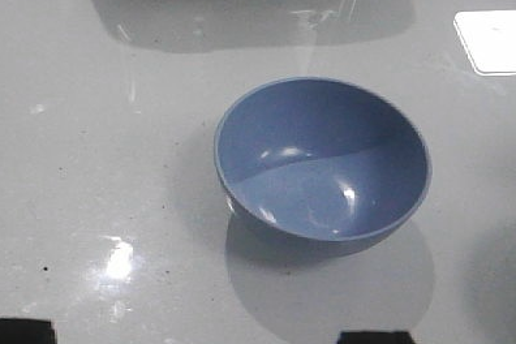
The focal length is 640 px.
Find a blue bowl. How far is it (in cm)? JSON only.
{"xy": [321, 162], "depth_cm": 45.6}
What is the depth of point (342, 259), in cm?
41.8
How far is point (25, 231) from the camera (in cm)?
42.3
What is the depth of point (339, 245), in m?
0.362
